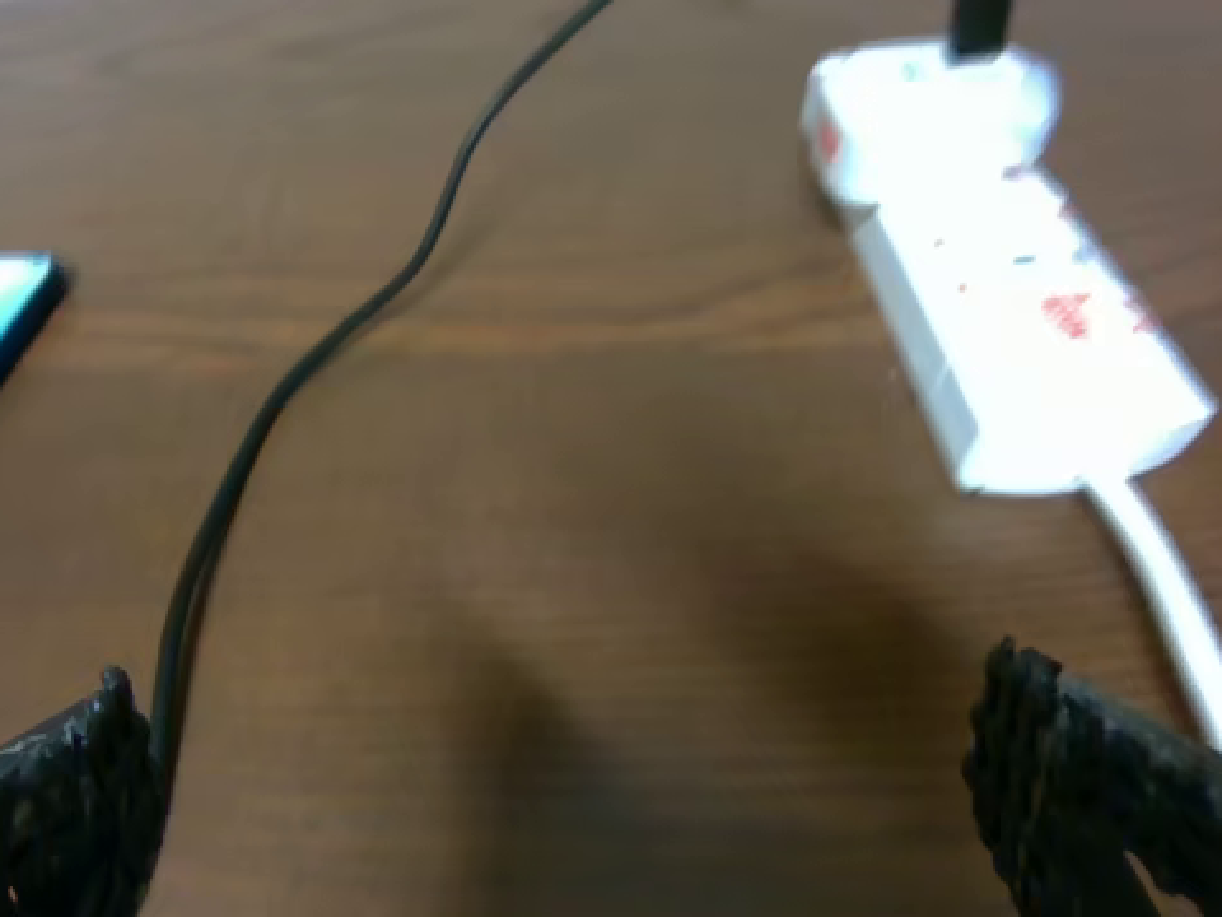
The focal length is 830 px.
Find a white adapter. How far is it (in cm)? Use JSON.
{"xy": [1065, 398], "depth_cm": 21.3}
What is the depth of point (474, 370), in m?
0.27
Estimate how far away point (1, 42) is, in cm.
46.4
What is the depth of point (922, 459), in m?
0.23
